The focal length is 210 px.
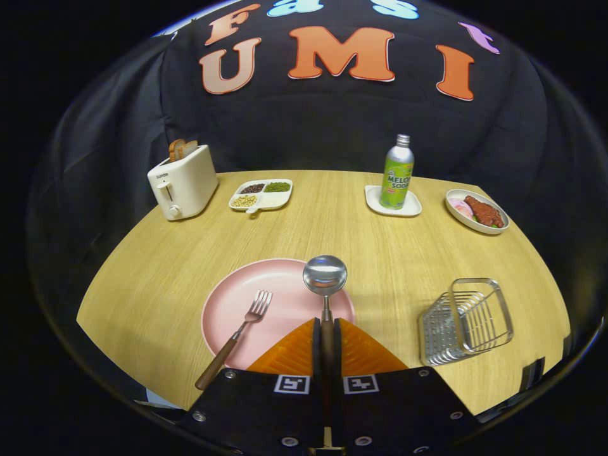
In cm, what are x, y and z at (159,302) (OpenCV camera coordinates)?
(-24.7, 13.5, 26.1)

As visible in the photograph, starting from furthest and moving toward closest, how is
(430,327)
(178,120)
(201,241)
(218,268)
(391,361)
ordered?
(178,120) → (201,241) → (218,268) → (430,327) → (391,361)

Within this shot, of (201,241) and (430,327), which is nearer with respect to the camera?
(430,327)

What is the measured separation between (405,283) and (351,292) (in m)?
0.085

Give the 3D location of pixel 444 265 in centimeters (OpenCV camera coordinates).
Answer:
(24.0, 7.2, 29.2)

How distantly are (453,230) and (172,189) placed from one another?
0.634 m

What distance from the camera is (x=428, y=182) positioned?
557 mm

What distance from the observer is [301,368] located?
0.250 ft

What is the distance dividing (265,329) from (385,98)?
745 millimetres

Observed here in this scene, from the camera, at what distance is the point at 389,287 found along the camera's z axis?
27.2 cm

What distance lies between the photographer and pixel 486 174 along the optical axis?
562mm

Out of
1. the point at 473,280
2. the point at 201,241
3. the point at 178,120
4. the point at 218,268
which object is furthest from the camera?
the point at 178,120

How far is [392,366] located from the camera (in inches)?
2.75

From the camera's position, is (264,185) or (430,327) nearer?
(430,327)

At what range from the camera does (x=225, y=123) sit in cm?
68.1

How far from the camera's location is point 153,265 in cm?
33.4

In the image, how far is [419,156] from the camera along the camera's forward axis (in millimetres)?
612

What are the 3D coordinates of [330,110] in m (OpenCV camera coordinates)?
(0.075, -0.446, 0.576)

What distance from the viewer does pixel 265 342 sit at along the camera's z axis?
0.210 m

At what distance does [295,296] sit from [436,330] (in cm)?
19.2

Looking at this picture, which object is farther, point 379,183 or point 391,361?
point 379,183

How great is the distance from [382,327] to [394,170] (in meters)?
0.329

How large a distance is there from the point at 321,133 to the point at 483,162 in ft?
2.106
